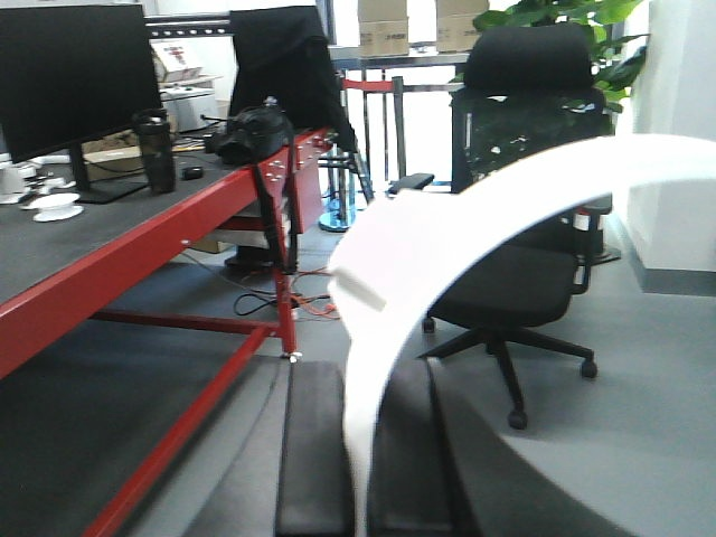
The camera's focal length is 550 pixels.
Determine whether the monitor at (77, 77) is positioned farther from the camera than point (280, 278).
No

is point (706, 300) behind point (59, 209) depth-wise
Yes

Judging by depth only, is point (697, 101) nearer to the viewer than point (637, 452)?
No

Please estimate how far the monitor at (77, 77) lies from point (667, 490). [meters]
roughly 1.72m

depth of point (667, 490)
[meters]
About 1.33m.

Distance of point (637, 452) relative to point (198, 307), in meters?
~1.67m

